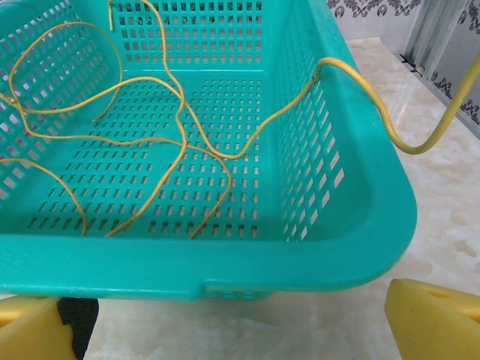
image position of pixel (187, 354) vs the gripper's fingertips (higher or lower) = lower
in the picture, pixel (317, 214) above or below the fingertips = above
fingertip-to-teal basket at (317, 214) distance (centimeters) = 6.0
